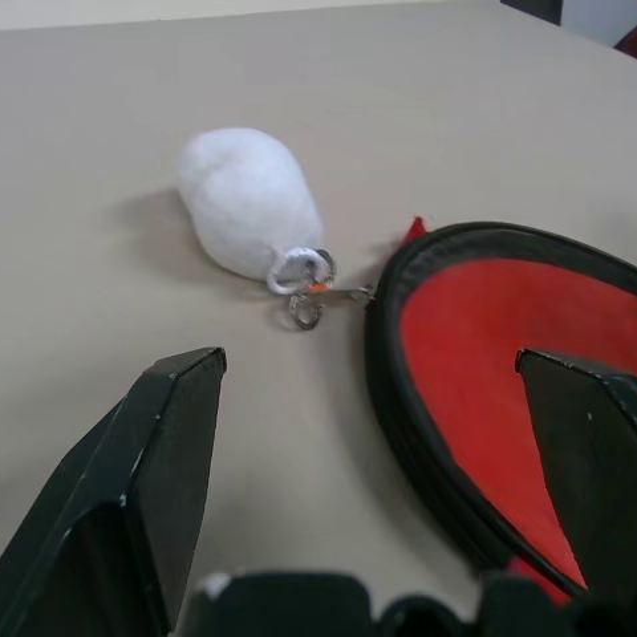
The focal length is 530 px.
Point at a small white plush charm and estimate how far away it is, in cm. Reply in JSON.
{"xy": [246, 195], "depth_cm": 17.8}
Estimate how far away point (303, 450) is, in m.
0.156
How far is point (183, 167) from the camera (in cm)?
18.9
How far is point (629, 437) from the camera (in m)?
0.068
